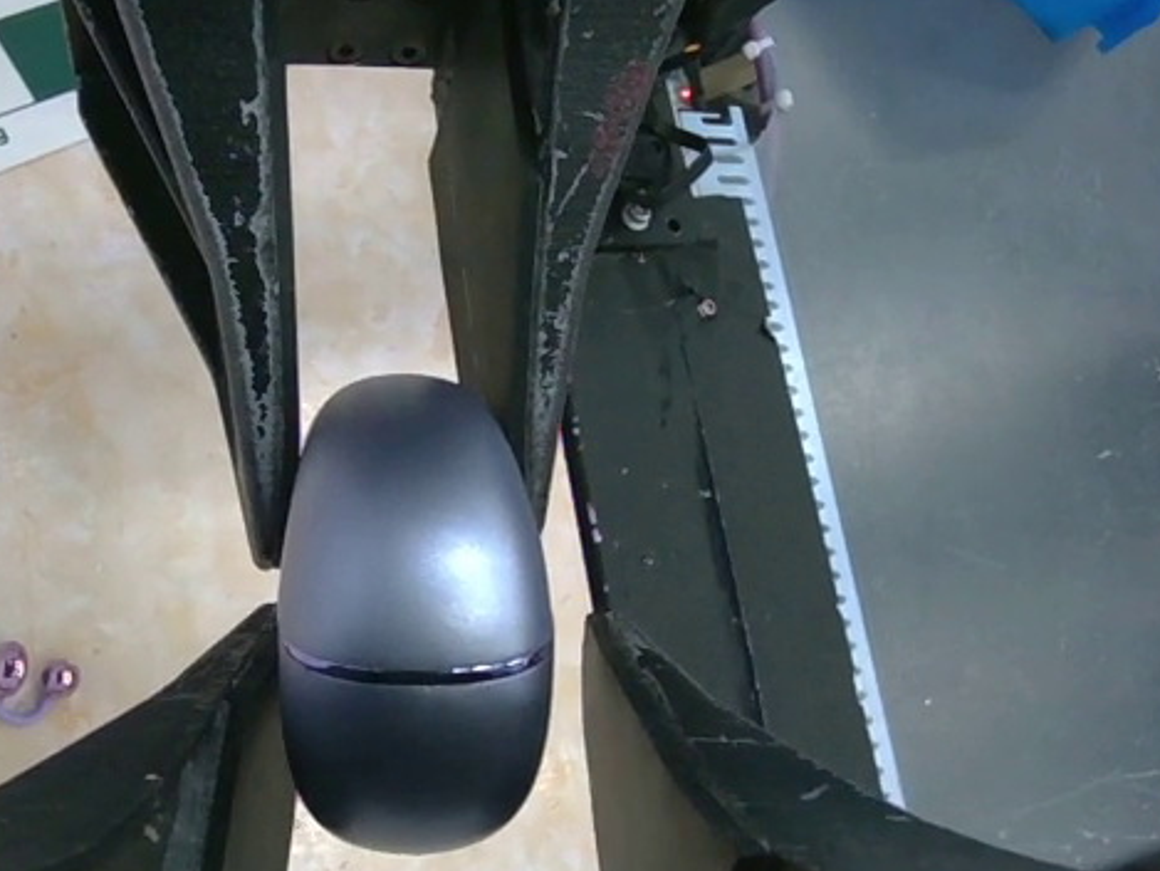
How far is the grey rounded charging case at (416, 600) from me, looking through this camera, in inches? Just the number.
3.8
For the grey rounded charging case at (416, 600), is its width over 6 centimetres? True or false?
False.
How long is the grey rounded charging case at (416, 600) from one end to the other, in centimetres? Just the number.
5.1
